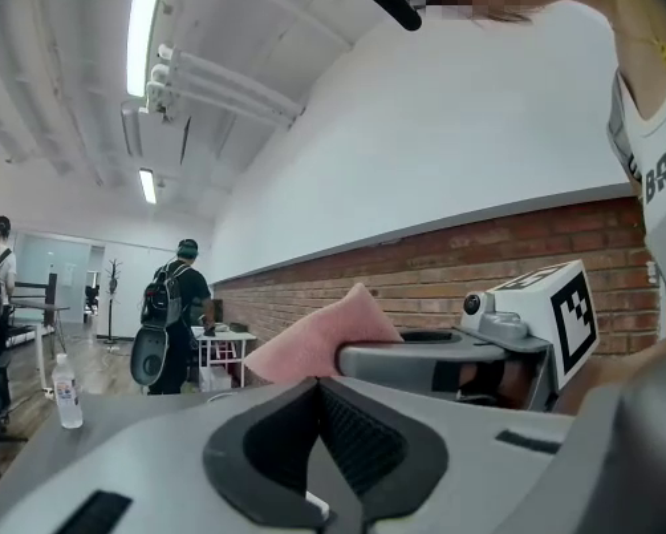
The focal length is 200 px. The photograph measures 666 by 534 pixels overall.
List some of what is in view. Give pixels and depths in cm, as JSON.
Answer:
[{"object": "cloth", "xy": [319, 334], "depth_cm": 12.7}]

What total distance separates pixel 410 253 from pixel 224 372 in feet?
7.815

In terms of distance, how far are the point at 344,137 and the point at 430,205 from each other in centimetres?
76.9

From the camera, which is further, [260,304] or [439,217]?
[260,304]

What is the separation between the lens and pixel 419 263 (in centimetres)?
82.9

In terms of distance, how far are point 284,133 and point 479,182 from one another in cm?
203.8

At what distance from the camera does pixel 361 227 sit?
3.014 ft

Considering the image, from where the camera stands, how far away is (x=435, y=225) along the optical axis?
702 mm

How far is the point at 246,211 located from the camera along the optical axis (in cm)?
247.2

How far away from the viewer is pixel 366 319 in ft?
0.426

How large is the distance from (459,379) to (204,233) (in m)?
5.549

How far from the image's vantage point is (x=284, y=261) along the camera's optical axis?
143.9 cm

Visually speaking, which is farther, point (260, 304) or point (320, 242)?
point (260, 304)

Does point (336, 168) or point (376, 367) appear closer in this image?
point (376, 367)

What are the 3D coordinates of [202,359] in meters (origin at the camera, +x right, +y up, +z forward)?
(-1.677, -1.194, 2.111)

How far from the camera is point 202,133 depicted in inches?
85.11

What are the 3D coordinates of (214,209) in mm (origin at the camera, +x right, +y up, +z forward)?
(-2790, 1417, 4199)

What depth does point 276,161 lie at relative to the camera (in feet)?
6.335
